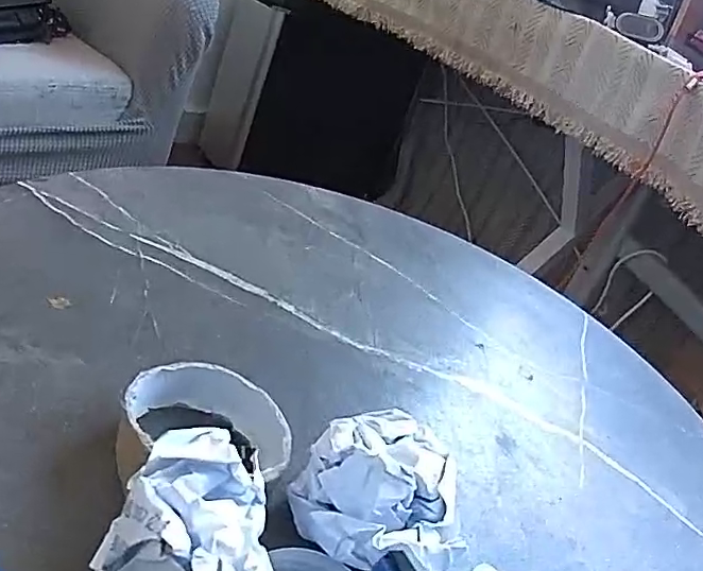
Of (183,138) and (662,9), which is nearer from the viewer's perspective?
(662,9)

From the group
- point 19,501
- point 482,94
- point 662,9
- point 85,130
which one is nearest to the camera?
point 19,501

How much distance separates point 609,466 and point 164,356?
20.4 centimetres

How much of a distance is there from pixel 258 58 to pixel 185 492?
4.868 feet

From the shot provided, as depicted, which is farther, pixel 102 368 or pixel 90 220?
pixel 90 220

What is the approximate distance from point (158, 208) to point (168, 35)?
746mm

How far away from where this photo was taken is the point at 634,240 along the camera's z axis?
1.154 metres

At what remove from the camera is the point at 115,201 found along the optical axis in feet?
0.964

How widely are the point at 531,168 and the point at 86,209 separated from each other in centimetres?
138.6

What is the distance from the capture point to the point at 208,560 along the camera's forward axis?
0.107 m

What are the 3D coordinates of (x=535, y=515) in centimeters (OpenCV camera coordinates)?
(7.3, 8.2, 22.9)

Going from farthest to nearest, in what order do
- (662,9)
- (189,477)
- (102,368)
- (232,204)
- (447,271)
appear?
(662,9) > (447,271) > (232,204) > (102,368) > (189,477)

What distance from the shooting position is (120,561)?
0.110 metres

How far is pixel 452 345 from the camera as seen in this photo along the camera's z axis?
0.304 m

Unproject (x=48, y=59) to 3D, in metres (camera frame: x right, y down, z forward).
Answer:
(-0.464, -0.385, 0.936)

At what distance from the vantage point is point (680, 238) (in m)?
1.087

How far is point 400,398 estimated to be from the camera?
25.3cm

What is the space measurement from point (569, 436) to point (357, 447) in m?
0.156

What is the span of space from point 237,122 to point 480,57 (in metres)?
0.712

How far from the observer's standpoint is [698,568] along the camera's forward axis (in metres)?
0.247

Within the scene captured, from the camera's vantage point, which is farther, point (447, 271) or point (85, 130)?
point (85, 130)

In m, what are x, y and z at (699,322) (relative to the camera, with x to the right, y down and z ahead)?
(0.629, 0.038, 1.047)

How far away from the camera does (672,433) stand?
33.5 centimetres
